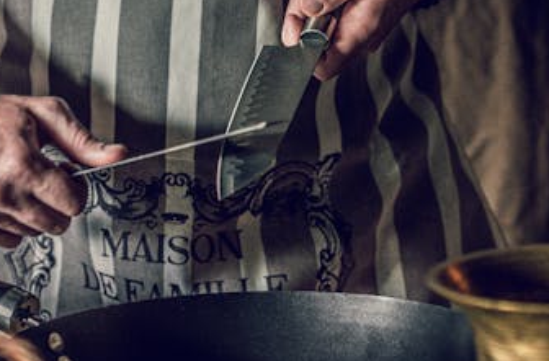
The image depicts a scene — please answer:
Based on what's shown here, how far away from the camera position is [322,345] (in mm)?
1105

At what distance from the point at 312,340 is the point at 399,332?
0.07 m

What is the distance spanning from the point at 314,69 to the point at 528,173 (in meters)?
1.01

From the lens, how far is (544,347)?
2.64 ft

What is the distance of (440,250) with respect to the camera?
164cm

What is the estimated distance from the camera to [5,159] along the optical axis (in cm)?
127

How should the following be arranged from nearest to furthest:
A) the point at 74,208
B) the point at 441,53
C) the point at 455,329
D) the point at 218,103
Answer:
the point at 455,329, the point at 74,208, the point at 218,103, the point at 441,53

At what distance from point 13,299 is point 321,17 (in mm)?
460

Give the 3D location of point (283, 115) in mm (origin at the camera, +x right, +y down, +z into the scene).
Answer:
(8, -61, 1348)

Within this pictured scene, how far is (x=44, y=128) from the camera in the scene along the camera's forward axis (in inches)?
51.3

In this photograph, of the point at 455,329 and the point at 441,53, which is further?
the point at 441,53

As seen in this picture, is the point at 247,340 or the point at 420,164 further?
the point at 420,164

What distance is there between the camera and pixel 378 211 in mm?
1596

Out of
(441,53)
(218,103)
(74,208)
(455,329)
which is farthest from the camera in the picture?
(441,53)

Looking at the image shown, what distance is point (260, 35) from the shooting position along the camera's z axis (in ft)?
4.95

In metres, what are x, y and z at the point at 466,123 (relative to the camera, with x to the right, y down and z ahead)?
(0.31, -0.09, 2.34)

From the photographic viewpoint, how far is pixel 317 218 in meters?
1.54

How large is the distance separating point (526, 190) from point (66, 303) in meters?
1.02

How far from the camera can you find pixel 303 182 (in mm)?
1540

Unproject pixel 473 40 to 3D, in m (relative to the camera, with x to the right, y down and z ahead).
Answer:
(0.31, -0.22, 2.31)

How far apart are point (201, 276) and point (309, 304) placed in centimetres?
41

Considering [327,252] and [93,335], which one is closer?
[93,335]

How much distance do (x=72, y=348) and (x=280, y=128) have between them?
13.6 inches
